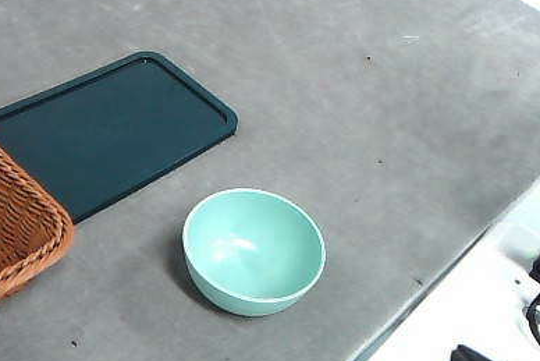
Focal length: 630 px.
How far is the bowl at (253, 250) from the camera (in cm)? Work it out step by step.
True size ≈ 11.5 cm
Opposite edges: (253, 190), (253, 317)
Size in the image = 317 − 190 = 127 px
Distance = focal length × true size ÷ size in the image = 630 × 11.5 ÷ 127 = 57.0 cm
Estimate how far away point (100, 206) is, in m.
0.594
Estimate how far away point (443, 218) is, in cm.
66.0
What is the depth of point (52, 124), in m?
0.654
